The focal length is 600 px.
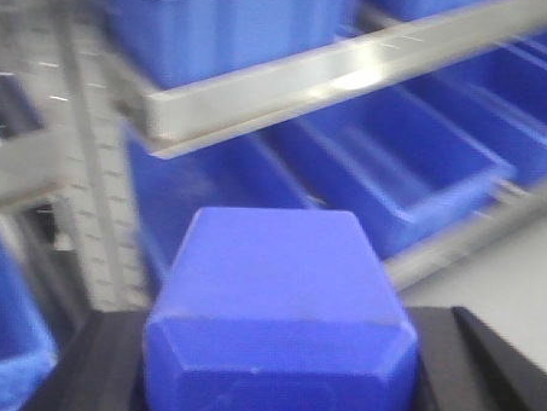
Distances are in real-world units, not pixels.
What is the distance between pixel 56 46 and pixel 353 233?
2.318ft

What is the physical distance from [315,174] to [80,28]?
2.154ft

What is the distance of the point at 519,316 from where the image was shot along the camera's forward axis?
5.086 feet

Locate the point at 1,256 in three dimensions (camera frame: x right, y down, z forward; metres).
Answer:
(-0.418, 0.079, 0.924)

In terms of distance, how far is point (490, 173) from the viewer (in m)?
1.470

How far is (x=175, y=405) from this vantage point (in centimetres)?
8.6

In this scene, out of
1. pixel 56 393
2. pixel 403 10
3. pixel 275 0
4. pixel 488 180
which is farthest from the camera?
pixel 488 180

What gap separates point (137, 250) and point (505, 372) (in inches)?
34.22

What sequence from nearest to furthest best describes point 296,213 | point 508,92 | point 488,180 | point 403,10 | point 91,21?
point 296,213 < point 91,21 < point 403,10 < point 488,180 < point 508,92

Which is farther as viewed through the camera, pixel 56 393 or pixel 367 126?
pixel 367 126

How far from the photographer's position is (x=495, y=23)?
3.796 ft

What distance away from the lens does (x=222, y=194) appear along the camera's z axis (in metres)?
1.308

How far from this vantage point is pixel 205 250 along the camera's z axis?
0.116m

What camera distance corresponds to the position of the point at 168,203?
125.1 cm

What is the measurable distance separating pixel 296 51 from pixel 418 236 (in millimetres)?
643

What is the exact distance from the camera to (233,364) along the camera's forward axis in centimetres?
8.4

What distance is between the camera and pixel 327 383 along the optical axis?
8.6 cm

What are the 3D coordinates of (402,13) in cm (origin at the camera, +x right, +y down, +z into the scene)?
(23.1, -34.3, 105.5)

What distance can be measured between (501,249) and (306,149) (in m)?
0.786

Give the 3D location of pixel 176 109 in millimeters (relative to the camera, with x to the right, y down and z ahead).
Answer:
(-139, -138, 848)

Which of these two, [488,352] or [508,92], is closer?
[488,352]

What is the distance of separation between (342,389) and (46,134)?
0.722 metres

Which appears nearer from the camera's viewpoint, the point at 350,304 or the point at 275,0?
the point at 350,304
